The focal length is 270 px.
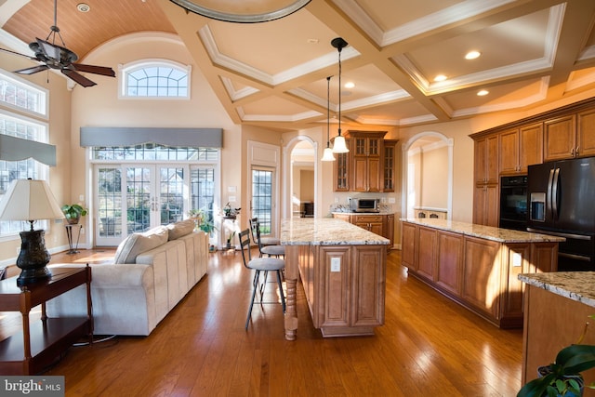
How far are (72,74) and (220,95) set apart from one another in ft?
6.19

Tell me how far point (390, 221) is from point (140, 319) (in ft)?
15.7

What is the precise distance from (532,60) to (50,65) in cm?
572

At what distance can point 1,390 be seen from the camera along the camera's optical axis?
159 cm

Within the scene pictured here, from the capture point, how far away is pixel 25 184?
1942 mm

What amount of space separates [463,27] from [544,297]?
229 centimetres

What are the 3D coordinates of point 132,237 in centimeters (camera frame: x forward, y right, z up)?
(249, -155, -37)

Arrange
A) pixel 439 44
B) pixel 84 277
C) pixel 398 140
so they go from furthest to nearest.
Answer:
pixel 398 140, pixel 439 44, pixel 84 277

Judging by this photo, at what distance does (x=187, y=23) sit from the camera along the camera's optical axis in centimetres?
238

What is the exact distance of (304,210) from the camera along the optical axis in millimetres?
13031

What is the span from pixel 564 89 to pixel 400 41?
309cm

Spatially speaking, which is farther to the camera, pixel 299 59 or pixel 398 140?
pixel 398 140

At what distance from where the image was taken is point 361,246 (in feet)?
7.62

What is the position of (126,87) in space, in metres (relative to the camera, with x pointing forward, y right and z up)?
(6.17, -3.96, 2.57)

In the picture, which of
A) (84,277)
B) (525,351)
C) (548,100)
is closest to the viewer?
(525,351)

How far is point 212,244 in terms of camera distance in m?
6.14

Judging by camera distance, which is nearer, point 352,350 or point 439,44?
point 352,350

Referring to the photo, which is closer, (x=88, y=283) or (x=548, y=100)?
(x=88, y=283)

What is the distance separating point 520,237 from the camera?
2547mm

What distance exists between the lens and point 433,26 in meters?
2.45

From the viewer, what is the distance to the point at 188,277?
11.1 feet

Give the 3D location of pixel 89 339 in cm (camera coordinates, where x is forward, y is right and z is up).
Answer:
(224, -175, -119)

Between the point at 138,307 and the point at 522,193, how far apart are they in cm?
496
